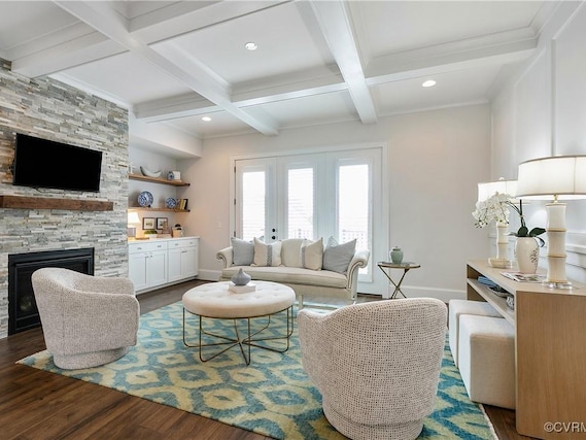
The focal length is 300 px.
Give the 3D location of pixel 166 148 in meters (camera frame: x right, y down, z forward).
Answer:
(-2.24, -1.25, 5.25)

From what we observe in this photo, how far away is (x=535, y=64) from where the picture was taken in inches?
111

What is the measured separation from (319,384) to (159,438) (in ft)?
2.98

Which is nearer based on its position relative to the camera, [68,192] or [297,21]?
[297,21]

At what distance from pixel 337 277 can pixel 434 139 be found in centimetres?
248

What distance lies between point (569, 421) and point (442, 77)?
3.31 metres

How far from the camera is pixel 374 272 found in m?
4.74

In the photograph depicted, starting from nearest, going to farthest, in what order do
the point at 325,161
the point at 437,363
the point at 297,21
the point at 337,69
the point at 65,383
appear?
the point at 437,363 → the point at 65,383 → the point at 297,21 → the point at 337,69 → the point at 325,161

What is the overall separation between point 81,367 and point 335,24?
10.8ft

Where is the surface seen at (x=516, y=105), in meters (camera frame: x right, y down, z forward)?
(2.32, -1.19, 3.28)

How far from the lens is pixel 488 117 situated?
4.22 metres

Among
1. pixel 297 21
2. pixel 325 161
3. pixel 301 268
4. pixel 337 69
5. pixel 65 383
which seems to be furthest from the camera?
pixel 325 161

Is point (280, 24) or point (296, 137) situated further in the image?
point (296, 137)

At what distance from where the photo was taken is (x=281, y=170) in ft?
17.5

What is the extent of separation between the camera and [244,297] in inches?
100

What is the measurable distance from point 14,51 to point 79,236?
204cm

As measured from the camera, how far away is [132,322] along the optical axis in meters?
2.41

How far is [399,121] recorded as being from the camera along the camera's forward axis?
4.65 m

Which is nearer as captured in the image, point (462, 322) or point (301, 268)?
point (462, 322)

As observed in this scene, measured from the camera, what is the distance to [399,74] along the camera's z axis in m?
3.18

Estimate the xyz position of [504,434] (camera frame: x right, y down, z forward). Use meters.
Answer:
(1.15, 1.17, 1.72)

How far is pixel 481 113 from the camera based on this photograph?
4.25 m

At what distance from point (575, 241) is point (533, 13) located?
1.87 m
